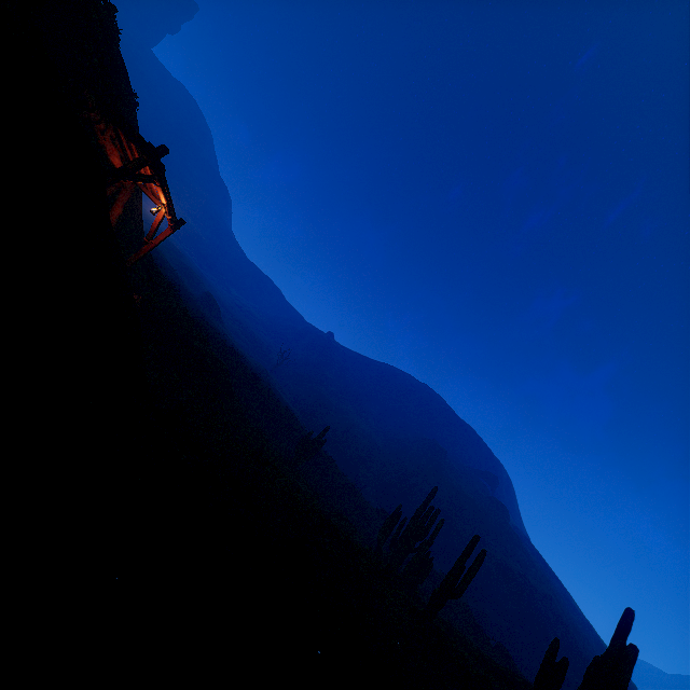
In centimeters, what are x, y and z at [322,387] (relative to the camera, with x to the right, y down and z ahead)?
(-480, 924, 7488)

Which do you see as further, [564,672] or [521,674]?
[521,674]

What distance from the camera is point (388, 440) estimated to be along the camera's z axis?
2790 inches

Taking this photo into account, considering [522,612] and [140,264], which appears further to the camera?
[522,612]

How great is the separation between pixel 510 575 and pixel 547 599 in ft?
20.6

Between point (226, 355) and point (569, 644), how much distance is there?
5171 cm

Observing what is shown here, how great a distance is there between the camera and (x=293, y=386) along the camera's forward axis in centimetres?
6894

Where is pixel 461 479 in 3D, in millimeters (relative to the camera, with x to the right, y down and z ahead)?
(22675, 26019, 66875)

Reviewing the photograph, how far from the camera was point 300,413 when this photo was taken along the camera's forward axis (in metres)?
58.7

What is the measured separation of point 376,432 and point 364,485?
2446 centimetres

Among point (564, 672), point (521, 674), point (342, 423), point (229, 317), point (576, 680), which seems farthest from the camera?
point (229, 317)

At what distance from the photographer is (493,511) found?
2367 inches

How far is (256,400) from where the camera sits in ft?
102

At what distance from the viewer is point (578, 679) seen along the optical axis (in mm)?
35969

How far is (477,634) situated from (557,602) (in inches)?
1312

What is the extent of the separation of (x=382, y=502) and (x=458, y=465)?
1269 inches

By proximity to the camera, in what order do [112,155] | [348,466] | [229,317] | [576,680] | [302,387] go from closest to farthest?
[112,155]
[576,680]
[348,466]
[302,387]
[229,317]

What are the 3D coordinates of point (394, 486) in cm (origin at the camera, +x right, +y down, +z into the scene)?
(764, 2208, 5372)

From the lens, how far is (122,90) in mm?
14094

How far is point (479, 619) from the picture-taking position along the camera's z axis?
34469 millimetres

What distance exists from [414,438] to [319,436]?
53.7 metres

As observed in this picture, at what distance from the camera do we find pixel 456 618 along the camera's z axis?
85.2 ft

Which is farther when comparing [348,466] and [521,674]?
[348,466]
